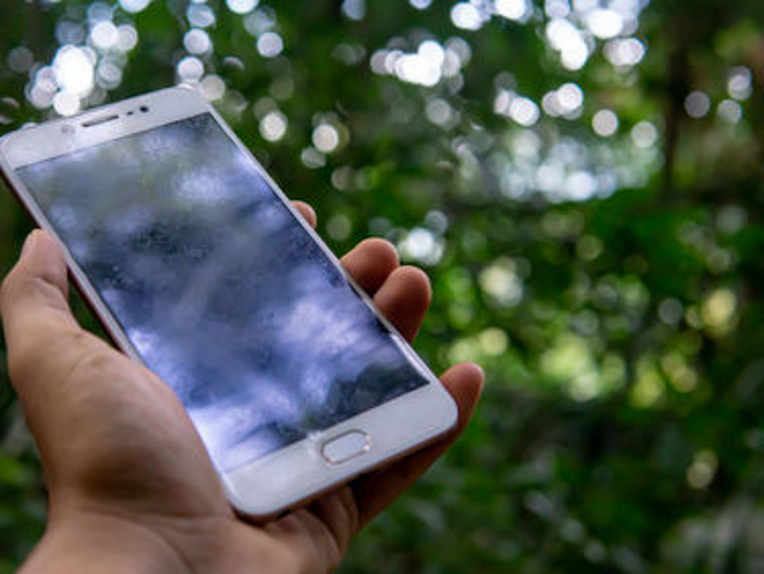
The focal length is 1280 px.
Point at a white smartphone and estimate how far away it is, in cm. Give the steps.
Position in the image: (227, 297)
Edges: (64, 121), (378, 464)
Apparent size = sqrt((378 - 64)^2 + (464 - 121)^2) = 465 px
Actual size: about 14.0 cm
Distance from the camera = focal length * actual size / apparent size = 1280 * 14.0 / 465 = 38.5 cm
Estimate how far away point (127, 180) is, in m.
0.401
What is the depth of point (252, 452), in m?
0.354
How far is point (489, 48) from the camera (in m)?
0.438
